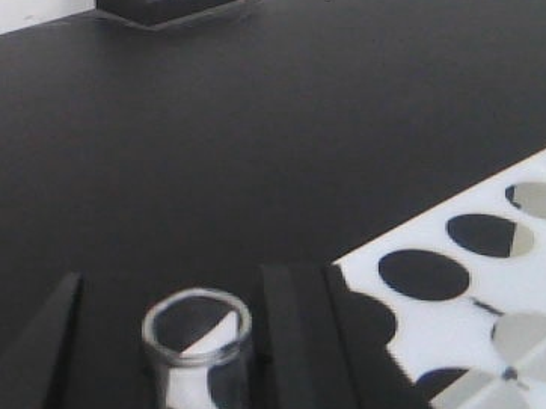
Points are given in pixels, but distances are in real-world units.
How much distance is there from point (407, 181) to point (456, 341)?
0.258 meters

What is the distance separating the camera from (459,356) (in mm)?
180

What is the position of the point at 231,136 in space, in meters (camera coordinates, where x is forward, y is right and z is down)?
(0.483, -0.027, -0.044)

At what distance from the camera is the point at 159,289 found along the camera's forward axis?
1.154 feet

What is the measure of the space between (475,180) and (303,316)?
344 mm

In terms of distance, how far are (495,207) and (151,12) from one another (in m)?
0.492

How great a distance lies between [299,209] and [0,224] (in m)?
0.162

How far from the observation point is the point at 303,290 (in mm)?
119

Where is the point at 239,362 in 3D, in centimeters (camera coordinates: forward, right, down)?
(10.6, -0.5, 2.2)

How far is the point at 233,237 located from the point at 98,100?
0.203m

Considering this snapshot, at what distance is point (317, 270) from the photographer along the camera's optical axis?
0.125m

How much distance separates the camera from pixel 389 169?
17.58 inches

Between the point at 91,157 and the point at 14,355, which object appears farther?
the point at 91,157

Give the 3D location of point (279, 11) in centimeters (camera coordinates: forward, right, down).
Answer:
(70.1, 0.7, -18.5)

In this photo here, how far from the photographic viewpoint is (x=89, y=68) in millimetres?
584

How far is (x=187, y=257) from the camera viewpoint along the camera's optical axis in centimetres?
37.1

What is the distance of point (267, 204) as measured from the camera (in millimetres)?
413

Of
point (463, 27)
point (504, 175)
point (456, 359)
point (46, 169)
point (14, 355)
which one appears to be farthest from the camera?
point (463, 27)

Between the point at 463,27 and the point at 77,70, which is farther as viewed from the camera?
the point at 463,27

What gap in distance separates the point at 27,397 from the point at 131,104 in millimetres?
456

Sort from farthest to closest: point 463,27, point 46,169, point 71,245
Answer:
point 463,27
point 46,169
point 71,245

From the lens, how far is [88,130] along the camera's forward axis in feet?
1.603

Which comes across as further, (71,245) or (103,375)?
(71,245)
